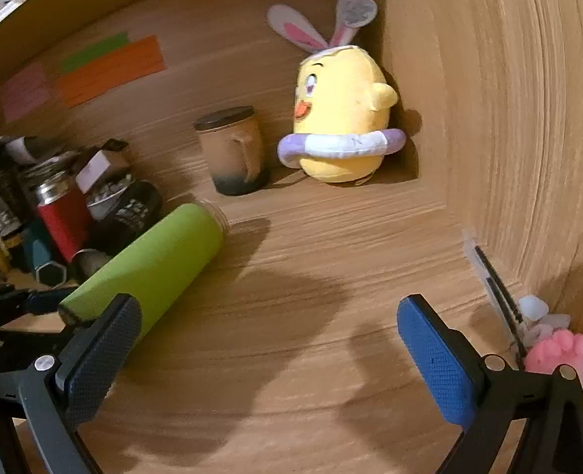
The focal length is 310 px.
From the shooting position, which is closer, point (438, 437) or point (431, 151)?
point (438, 437)

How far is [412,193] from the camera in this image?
341 mm

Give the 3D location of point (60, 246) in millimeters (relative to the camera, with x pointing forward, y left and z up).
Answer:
(297, 282, -18)

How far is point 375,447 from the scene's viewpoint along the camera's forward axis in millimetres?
128

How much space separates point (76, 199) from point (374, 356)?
1.133 feet

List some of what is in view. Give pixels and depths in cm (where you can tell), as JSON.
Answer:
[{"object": "pink paw toy", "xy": [563, 354]}, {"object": "green cup", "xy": [155, 265], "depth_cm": 22.6}]

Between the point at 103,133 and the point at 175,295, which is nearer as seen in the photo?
the point at 175,295

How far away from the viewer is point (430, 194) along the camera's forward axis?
1.081ft

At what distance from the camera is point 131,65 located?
0.39m

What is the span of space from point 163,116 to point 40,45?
0.891 ft

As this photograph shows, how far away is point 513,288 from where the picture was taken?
18.6 centimetres

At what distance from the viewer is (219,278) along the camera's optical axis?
281mm

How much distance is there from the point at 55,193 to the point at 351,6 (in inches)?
17.48

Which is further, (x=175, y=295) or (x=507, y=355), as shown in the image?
(x=175, y=295)

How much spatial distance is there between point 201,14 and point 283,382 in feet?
1.59

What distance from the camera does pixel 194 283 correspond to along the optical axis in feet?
0.92

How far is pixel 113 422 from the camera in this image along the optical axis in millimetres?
154

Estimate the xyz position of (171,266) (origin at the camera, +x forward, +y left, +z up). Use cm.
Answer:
(23.7, 9.8, -2.6)
